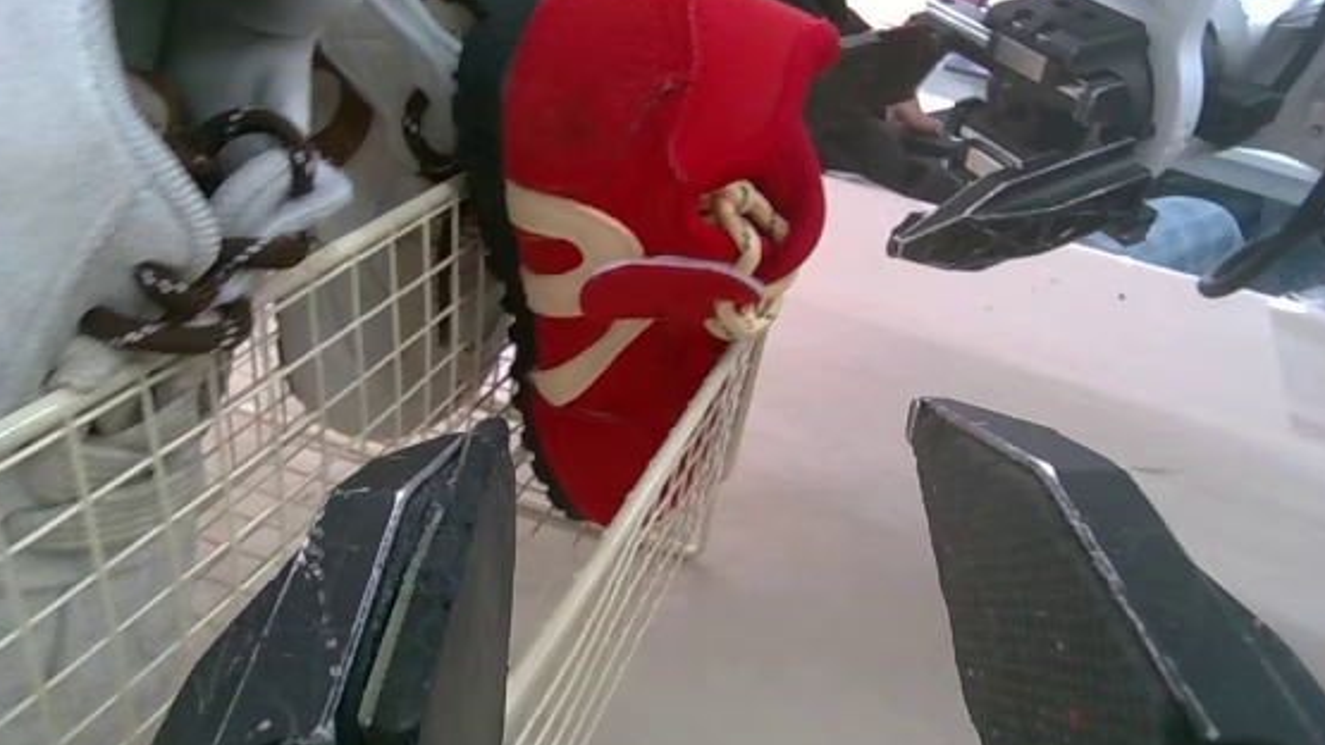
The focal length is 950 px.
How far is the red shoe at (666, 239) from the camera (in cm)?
22.1
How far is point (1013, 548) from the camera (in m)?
0.078
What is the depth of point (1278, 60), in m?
0.257
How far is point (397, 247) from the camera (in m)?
0.229
